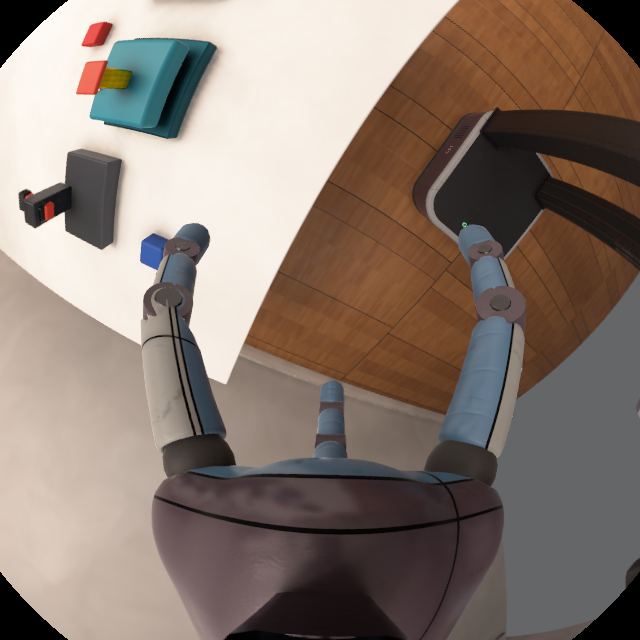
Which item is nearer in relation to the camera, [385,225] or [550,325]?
[385,225]

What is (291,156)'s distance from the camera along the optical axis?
0.939 feet

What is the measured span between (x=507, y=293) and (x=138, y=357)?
1547 mm

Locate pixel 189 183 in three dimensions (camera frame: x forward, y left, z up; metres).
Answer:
(0.307, 0.205, 0.215)

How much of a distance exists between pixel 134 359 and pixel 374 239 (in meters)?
1.442

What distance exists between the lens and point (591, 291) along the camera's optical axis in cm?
108.7

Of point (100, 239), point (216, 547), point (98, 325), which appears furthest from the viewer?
point (98, 325)

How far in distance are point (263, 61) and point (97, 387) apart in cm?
145.8

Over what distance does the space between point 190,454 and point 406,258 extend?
4.059 feet

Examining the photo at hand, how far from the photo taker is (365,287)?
1.266m

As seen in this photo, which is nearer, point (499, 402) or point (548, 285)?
point (499, 402)

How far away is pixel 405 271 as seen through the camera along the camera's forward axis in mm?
1189

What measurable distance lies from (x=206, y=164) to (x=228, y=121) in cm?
7.4

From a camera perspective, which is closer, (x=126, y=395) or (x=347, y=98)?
(x=347, y=98)

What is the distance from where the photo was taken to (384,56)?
0.588 ft

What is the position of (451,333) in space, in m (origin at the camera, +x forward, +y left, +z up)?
(1.438, -0.854, -0.088)

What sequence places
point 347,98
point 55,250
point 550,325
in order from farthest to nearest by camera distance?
1. point 550,325
2. point 55,250
3. point 347,98

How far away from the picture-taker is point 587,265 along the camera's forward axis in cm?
97.1

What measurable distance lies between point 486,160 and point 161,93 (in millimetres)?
939

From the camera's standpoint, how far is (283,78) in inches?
8.27

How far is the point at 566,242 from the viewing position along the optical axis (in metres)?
0.921

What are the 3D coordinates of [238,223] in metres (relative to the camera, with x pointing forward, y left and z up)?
(0.353, 0.129, 0.152)

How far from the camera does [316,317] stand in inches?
55.60
